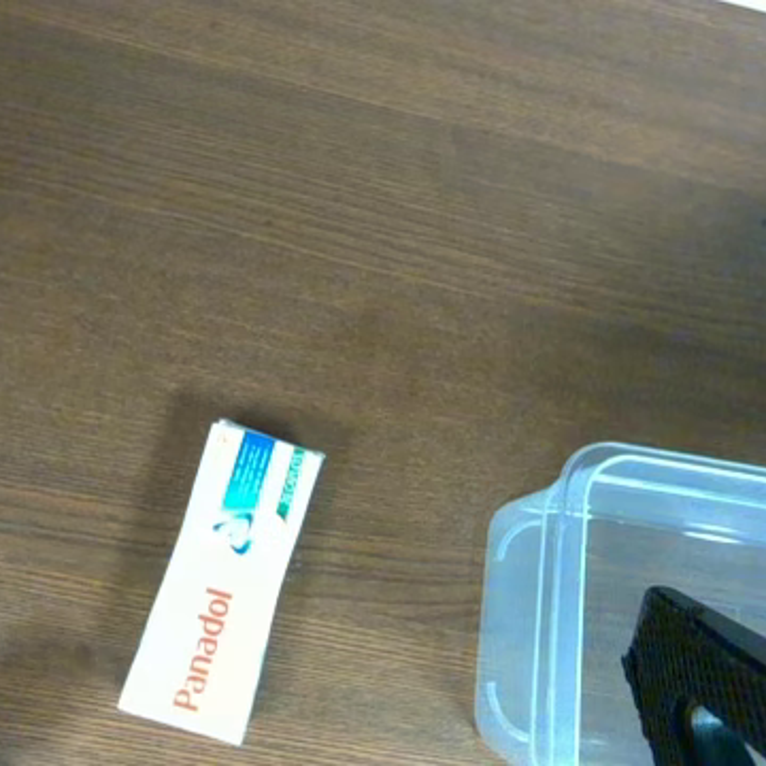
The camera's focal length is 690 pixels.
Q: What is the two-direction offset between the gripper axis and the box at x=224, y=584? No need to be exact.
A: 32 millimeters to the left; 125 millimeters down
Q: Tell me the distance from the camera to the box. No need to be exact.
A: ~281 millimeters
